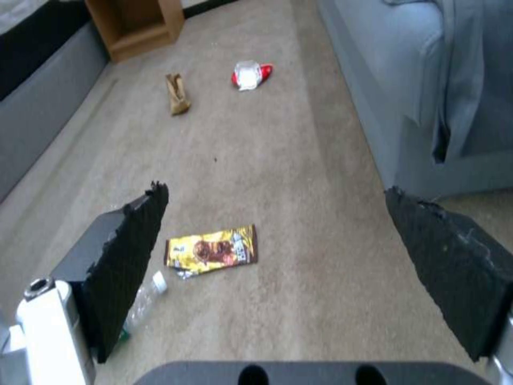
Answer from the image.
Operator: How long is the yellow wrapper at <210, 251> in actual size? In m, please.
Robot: 0.210m
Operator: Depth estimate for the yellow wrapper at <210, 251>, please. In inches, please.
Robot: 22.8in
